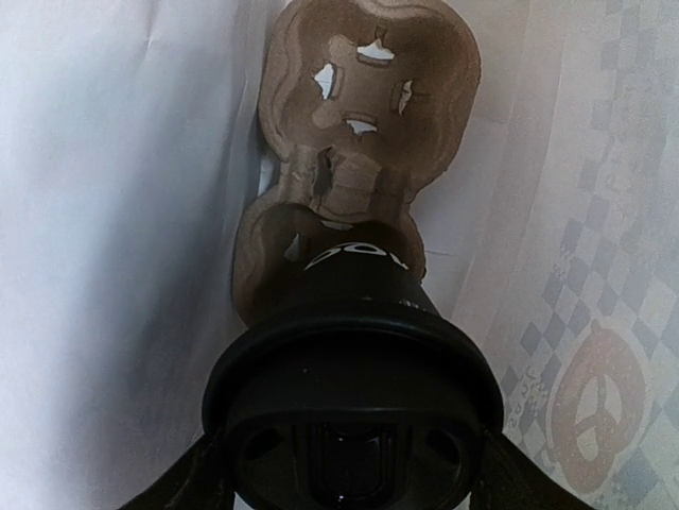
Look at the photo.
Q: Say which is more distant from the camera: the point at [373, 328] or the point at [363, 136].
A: The point at [363, 136].
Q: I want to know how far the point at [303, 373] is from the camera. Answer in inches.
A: Approx. 2.9 inches.
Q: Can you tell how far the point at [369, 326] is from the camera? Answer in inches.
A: Approx. 3.1 inches.
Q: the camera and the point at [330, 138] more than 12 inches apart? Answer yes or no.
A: No.
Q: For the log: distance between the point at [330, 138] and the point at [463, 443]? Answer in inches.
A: Approx. 6.0 inches.
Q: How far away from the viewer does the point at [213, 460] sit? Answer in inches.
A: Approx. 2.7 inches.
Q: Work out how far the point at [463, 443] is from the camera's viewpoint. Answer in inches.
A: Approx. 2.9 inches.
